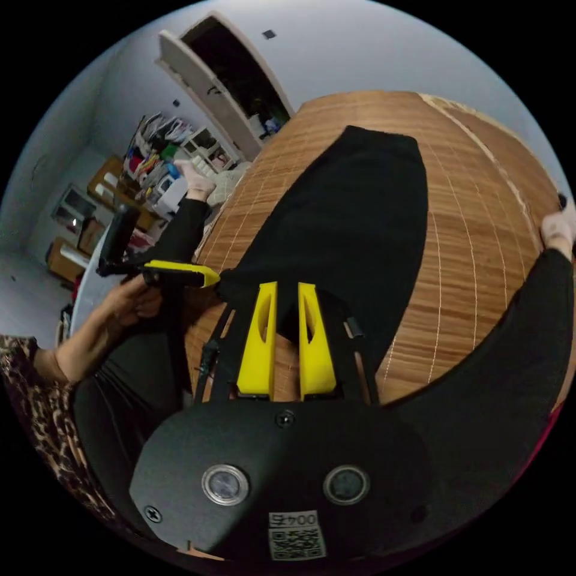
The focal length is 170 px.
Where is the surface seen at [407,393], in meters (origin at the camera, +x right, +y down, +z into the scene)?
(0.162, 0.138, 0.172)

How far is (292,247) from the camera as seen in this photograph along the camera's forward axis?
316mm

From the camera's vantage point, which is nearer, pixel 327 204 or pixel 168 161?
pixel 327 204

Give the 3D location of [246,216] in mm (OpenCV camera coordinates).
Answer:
(-120, -207, 427)

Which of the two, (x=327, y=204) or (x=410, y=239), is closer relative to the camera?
(x=410, y=239)

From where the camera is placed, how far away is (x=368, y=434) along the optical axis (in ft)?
0.127

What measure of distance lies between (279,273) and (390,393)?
26.3 centimetres

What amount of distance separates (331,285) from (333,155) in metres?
0.374

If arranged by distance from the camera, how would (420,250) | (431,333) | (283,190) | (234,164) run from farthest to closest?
1. (234,164)
2. (283,190)
3. (420,250)
4. (431,333)

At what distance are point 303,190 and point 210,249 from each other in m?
0.295

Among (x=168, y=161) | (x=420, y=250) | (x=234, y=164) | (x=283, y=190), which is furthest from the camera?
(x=234, y=164)

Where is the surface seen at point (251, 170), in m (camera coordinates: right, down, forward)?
(-0.150, -0.473, 0.542)

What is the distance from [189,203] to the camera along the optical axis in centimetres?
61.1

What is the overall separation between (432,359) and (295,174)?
0.532 metres

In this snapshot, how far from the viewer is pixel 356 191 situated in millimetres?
302

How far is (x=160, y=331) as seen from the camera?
317mm

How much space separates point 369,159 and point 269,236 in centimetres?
32.3

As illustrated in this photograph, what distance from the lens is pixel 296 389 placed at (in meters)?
0.234

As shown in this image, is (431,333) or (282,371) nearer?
(431,333)

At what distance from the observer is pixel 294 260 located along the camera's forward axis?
11.93 inches

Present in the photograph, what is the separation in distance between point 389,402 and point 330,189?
1.352 feet

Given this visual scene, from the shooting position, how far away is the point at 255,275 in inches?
12.77

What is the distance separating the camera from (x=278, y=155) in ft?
1.676
